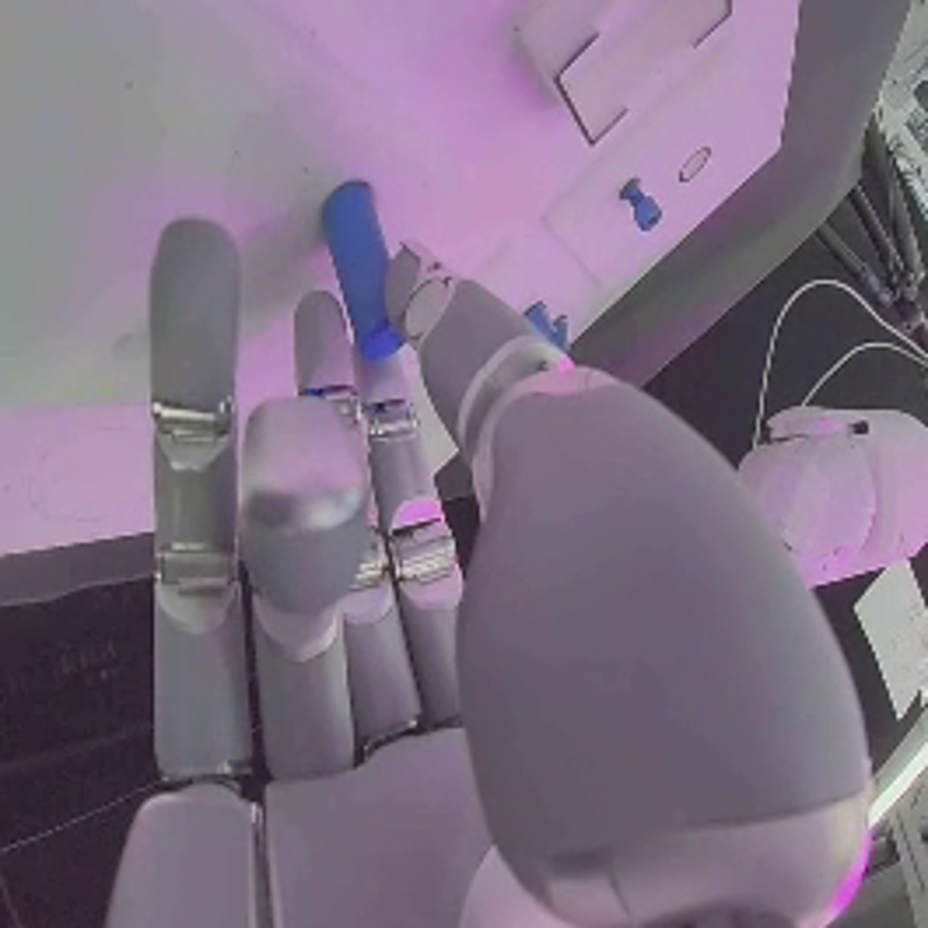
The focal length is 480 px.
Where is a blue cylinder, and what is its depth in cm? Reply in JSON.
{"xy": [348, 218], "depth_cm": 12.2}
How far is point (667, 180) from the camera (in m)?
0.24
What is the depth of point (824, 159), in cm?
38.4
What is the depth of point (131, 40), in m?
0.07
